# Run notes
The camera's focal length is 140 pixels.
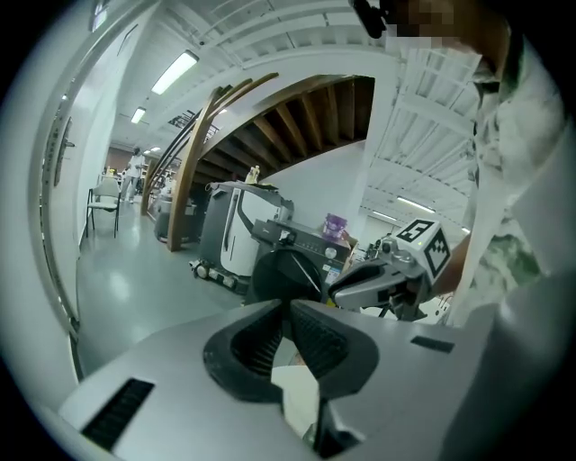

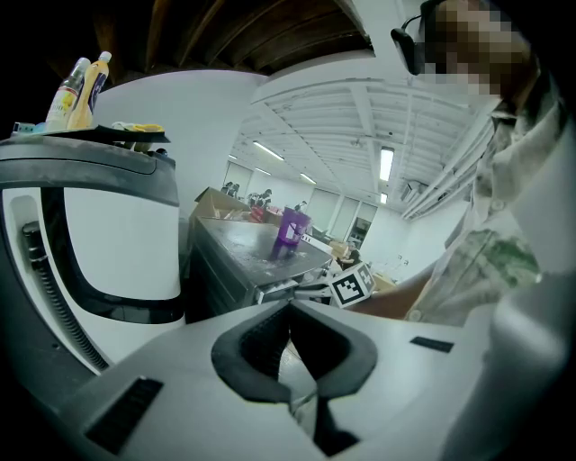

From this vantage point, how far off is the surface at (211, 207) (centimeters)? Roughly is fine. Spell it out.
ninety-six centimetres

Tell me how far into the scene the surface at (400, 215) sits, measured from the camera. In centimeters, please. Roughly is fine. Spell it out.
four hundred twelve centimetres

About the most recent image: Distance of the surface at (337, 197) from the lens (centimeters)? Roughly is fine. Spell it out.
four hundred ninety-nine centimetres

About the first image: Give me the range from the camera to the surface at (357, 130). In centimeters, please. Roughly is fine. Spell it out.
one hundred eighty-four centimetres

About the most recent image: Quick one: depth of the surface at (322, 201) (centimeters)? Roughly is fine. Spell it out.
five hundred eleven centimetres

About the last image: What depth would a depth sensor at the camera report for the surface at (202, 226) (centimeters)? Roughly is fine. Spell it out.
fifty-three centimetres

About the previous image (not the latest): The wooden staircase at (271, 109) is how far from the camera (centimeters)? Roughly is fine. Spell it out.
one hundred twelve centimetres

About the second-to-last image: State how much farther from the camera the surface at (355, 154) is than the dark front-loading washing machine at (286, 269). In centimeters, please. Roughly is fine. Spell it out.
one hundred seventeen centimetres

